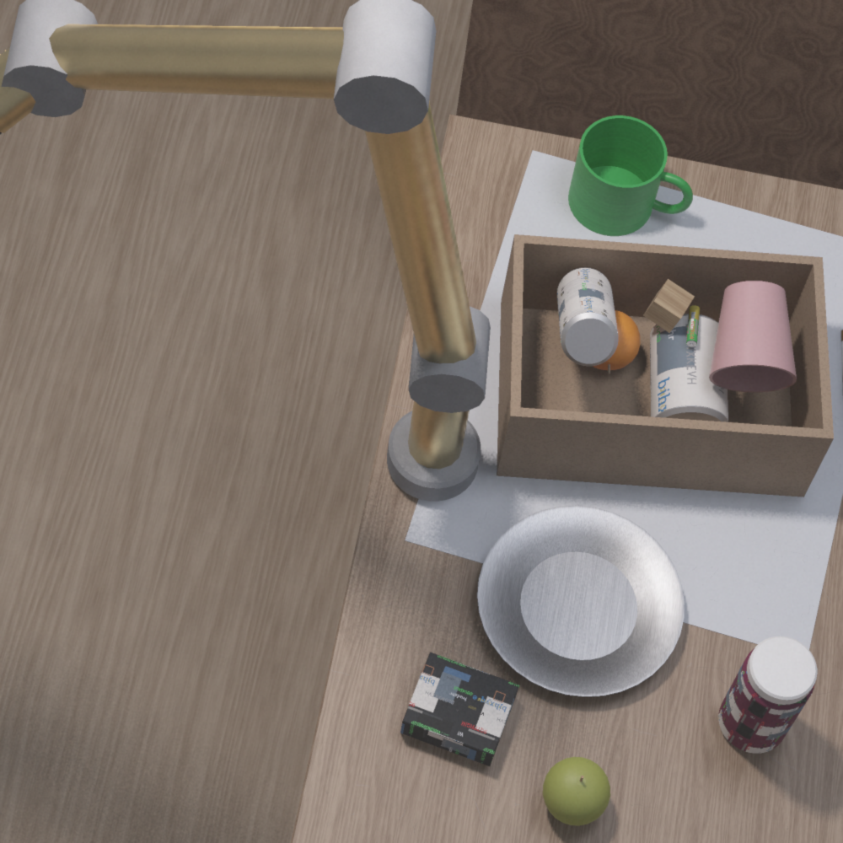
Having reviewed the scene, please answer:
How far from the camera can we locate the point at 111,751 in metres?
2.876

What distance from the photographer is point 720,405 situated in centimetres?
205.1

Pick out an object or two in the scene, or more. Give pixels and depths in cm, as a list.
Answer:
- plate (581, 600): 201.1 cm

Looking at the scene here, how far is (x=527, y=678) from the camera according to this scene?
1954mm

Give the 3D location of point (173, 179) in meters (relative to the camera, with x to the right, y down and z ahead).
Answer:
(-0.385, -0.374, 3.328)

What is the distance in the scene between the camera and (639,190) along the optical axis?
215.1cm

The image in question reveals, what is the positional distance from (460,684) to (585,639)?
0.135m

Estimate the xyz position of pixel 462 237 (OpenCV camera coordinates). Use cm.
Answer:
(4.2, -18.9, 220.4)

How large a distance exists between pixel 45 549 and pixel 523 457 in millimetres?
1166

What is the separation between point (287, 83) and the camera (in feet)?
5.190

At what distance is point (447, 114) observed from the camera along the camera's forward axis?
3.428m

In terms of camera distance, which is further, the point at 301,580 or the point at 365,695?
the point at 301,580

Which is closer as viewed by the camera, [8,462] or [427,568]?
[427,568]

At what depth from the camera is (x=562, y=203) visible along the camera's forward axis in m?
2.233

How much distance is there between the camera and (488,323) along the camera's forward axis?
1907 millimetres

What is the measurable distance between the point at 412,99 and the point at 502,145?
74.9 cm

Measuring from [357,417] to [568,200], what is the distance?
0.975 metres

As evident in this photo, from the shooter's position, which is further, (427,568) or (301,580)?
(301,580)
